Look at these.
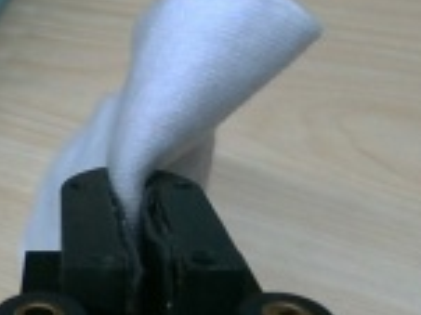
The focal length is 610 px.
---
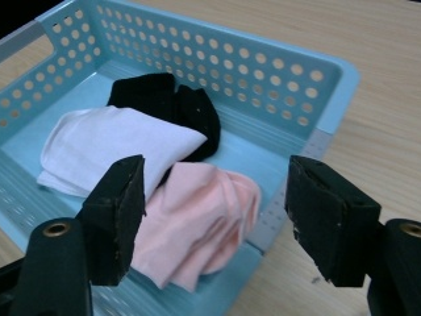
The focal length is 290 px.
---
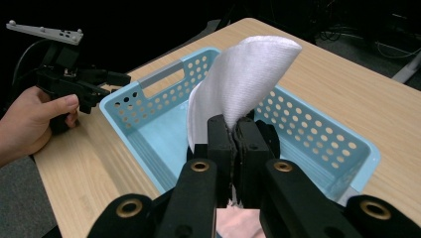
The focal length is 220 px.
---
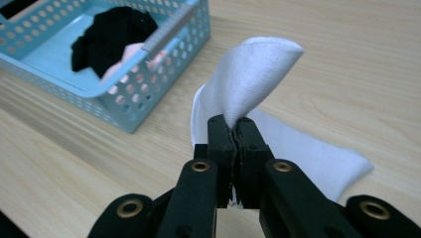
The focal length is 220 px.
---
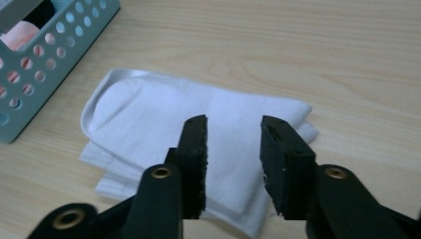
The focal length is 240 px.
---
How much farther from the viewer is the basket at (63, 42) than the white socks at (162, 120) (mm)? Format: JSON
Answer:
{"estimate_mm": 33}
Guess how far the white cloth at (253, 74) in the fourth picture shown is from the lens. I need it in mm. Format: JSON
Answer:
{"estimate_mm": 95}
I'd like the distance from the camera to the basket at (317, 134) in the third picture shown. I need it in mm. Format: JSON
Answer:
{"estimate_mm": 286}
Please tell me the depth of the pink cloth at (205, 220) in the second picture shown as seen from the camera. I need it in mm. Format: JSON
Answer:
{"estimate_mm": 202}
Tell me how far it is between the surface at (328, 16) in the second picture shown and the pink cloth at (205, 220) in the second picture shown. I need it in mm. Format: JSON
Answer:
{"estimate_mm": 328}
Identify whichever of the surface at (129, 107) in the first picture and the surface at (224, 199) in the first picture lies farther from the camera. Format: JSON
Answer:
{"estimate": "surface at (224, 199) in the first picture"}
